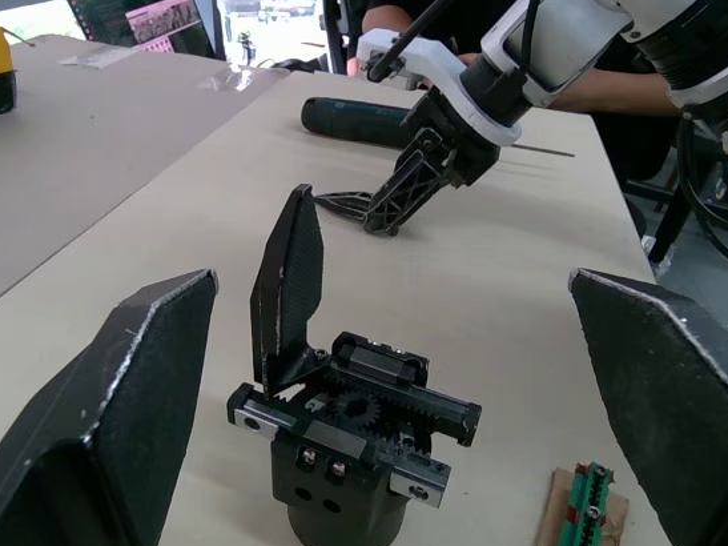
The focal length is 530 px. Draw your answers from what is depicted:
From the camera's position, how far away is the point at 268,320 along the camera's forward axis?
158 millimetres

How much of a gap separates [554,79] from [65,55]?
657 mm

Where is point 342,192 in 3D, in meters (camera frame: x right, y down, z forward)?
(-0.017, -0.062, 0.403)

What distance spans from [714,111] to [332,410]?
0.280 metres

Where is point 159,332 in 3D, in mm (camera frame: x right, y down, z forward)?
(-29, 8, 75)

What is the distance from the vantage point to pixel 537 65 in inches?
12.22

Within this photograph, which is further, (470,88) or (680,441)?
(470,88)

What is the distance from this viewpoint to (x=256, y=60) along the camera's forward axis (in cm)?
120.4

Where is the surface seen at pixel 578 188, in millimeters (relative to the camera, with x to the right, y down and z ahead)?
(195, -77, 479)

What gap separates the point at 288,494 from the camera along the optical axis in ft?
0.563

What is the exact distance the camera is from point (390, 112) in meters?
0.511

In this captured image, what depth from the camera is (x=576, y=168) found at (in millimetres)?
516

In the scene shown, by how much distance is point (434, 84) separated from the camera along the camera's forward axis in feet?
1.104

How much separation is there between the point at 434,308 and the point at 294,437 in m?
0.172

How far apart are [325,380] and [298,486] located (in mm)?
38

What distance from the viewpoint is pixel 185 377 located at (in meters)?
0.085

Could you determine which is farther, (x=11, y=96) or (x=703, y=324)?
(x=11, y=96)

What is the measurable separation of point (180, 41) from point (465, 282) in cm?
92.7

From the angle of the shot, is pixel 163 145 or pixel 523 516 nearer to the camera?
pixel 523 516

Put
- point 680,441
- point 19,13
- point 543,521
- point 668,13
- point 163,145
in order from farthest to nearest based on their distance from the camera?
point 19,13 → point 163,145 → point 668,13 → point 543,521 → point 680,441

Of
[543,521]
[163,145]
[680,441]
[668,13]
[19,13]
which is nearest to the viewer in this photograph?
[680,441]

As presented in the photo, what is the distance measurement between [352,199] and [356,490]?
0.870 feet

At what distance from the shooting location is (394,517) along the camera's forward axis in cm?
19.1
